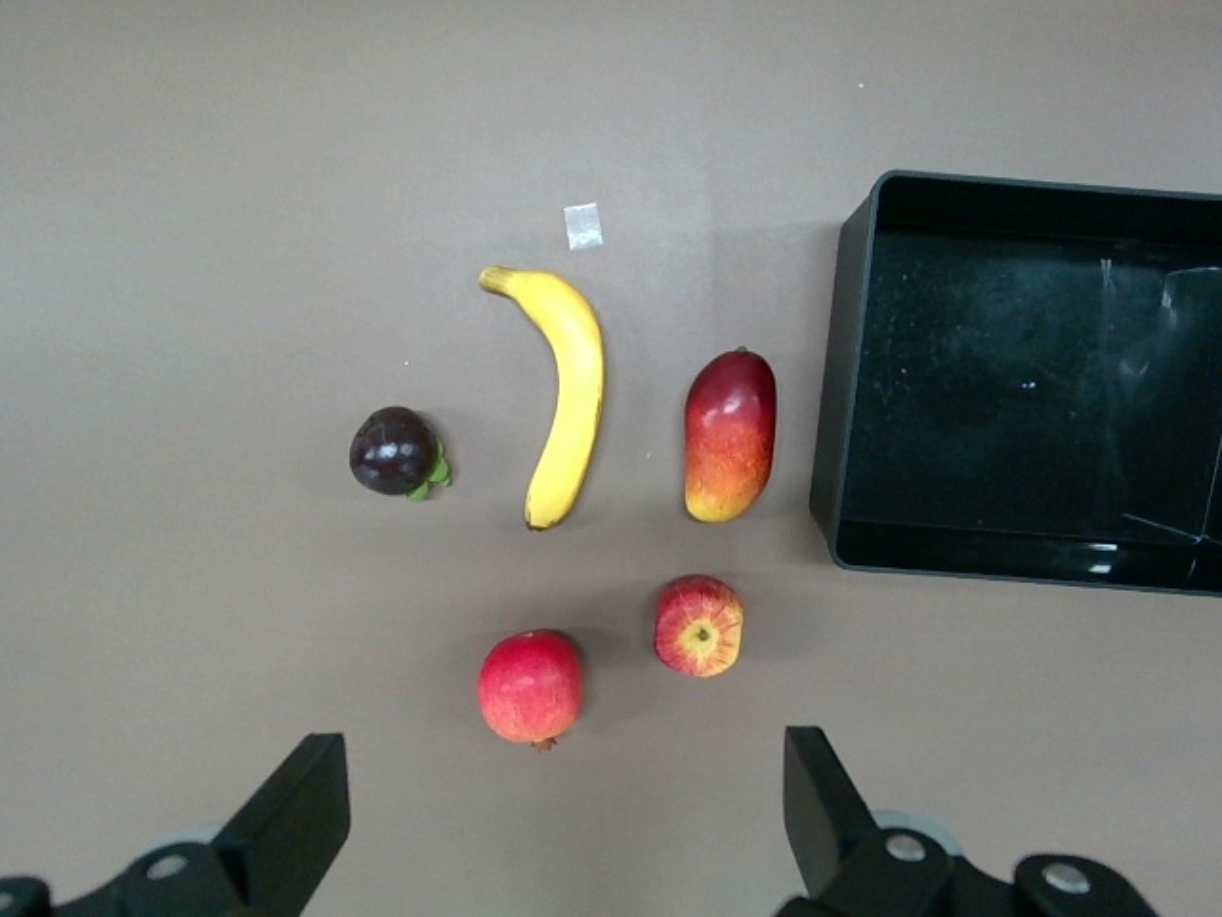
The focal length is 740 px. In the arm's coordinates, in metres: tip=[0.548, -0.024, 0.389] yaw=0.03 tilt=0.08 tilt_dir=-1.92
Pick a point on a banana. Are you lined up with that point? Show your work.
Banana: at (568, 392)
Spot straight below the gripper: (619, 462)
Gap right in the picture ≈ -0.032 m
Gap up in the picture ≈ 0.056 m
Picture right, in the arm's axes = (cos(yaw), sin(yaw)) = (cos(0.03), sin(0.03)) = (1.000, 0.030)
Picture up, in the arm's axes = (-sin(yaw), cos(yaw)) = (-0.030, 1.000)
Move = gap right * picture right + gap up * picture up = -0.032 * (1.000, 0.030) + 0.056 * (-0.030, 1.000) = (-0.034, 0.055) m
Target = tip + move = (0.548, -0.024) + (-0.034, 0.055) = (0.514, 0.031) m
Distance to move = sqrt((-0.034)^2 + 0.055^2) = 0.065 m
Lined up (within 0.02 m)? 0.065 >= 0.02, so no
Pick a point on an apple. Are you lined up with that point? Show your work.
Apple: at (701, 627)
Spot straight below the gripper: (619, 462)
Gap right in the picture ≈ 0.057 m
Gap up in the picture ≈ -0.107 m
Picture right, in the arm's axes = (cos(yaw), sin(yaw)) = (cos(0.03), sin(0.03)) = (1.000, 0.030)
Picture up, in the arm's axes = (-sin(yaw), cos(yaw)) = (-0.030, 1.000)
Move = gap right * picture right + gap up * picture up = 0.057 * (1.000, 0.030) + (-0.107) * (-0.030, 1.000) = (0.060, -0.105) m
Target = tip + move = (0.548, -0.024) + (0.060, -0.105) = (0.608, -0.129) m
Distance to move = sqrt(0.060^2 + (-0.105)^2) = 0.121 m
Lined up (within 0.02 m)? 0.121 >= 0.02, so no
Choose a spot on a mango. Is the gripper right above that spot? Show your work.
Mango: at (730, 432)
Spot straight below the gripper: (619, 462)
Gap right in the picture ≈ 0.076 m
Gap up in the picture ≈ 0.028 m
Picture right, in the arm's axes = (cos(yaw), sin(yaw)) = (cos(0.03), sin(0.03)) = (1.000, 0.030)
Picture up, in the arm's axes = (-sin(yaw), cos(yaw)) = (-0.030, 1.000)
Move = gap right * picture right + gap up * picture up = 0.076 * (1.000, 0.030) + 0.028 * (-0.030, 1.000) = (0.075, 0.030) m
Target = tip + move = (0.548, -0.024) + (0.075, 0.030) = (0.623, 0.006) m
Distance to move = sqrt(0.075^2 + 0.030^2) = 0.081 m
Lined up (within 0.02 m)? 0.081 >= 0.02, so no
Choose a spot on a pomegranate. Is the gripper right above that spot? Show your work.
Pomegranate: at (529, 684)
Spot straight below the gripper: (619, 462)
Gap right in the picture ≈ -0.064 m
Gap up in the picture ≈ -0.145 m
Picture right, in the arm's axes = (cos(yaw), sin(yaw)) = (cos(0.03), sin(0.03)) = (1.000, 0.030)
Picture up, in the arm's axes = (-sin(yaw), cos(yaw)) = (-0.030, 1.000)
Move = gap right * picture right + gap up * picture up = -0.064 * (1.000, 0.030) + (-0.145) * (-0.030, 1.000) = (-0.060, -0.147) m
Target = tip + move = (0.548, -0.024) + (-0.060, -0.147) = (0.488, -0.171) m
Distance to move = sqrt((-0.060)^2 + (-0.147)^2) = 0.159 m
Lined up (within 0.02 m)? 0.159 >= 0.02, so no
